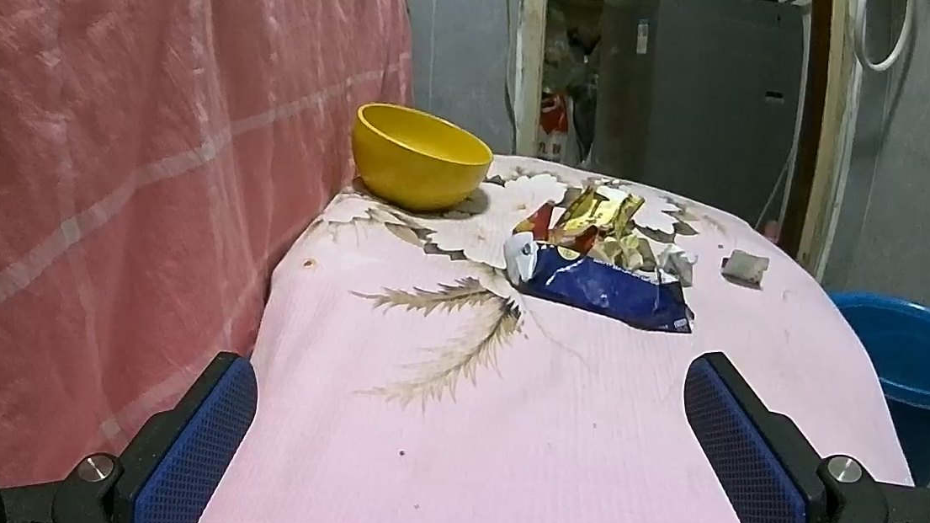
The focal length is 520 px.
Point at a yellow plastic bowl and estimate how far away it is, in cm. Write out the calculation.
Position in the image: (421, 168)
Edges: (353, 135), (478, 186)
Apparent size = sqrt((478 - 353)^2 + (186 - 135)^2) = 135 px
Physical size ≈ 12.4 cm
Distance from the camera = focal length * physical size / apparent size = 520 * 12.4 / 135 = 47.8 cm
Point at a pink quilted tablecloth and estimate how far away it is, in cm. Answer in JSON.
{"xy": [463, 486], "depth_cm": 19.5}
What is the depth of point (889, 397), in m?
0.327
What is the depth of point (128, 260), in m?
0.199
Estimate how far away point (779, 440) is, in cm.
7.3
